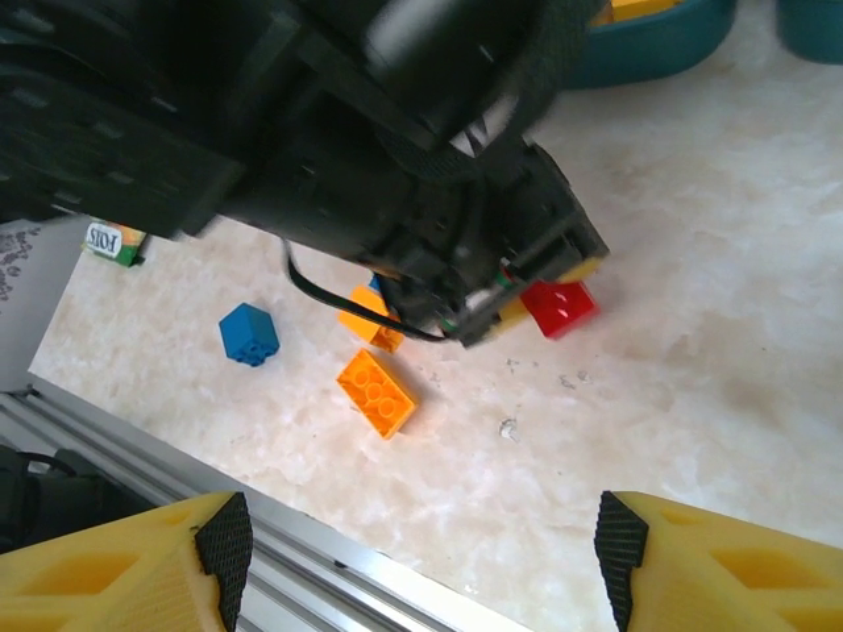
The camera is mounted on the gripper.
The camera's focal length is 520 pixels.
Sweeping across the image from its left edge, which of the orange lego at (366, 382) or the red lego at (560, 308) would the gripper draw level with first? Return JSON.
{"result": "the orange lego"}
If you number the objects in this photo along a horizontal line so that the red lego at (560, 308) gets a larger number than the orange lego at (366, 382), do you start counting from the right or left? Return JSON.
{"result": "left"}
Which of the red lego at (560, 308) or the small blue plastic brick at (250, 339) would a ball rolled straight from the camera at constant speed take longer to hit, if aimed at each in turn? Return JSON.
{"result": "the small blue plastic brick"}
